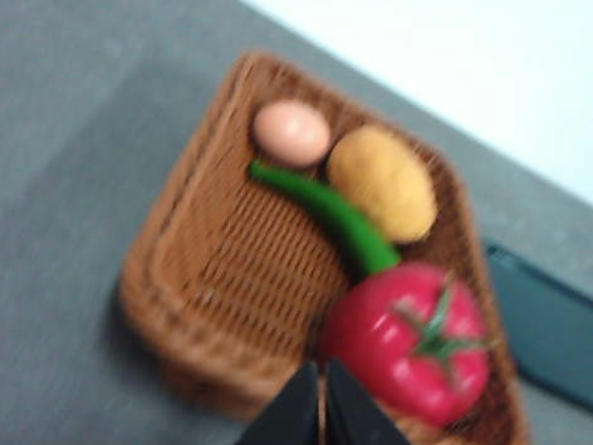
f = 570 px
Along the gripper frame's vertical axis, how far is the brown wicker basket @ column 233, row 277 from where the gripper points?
down: 2.3 in
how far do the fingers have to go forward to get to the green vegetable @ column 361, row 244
roughly 9.0 in
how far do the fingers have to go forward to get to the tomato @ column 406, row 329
roughly 4.6 in
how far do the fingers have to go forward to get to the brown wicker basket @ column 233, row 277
roughly 7.1 in
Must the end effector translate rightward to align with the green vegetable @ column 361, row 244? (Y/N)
Y
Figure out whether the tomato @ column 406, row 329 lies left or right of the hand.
right
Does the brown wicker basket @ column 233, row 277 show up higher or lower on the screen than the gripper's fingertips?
higher
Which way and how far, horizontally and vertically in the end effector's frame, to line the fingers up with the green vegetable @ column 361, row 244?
right: 0.9 in, down: 2.2 in
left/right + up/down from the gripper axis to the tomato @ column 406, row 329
right: 1.4 in, down: 2.1 in
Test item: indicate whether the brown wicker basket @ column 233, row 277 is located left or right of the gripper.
left
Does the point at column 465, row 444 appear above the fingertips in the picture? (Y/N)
N
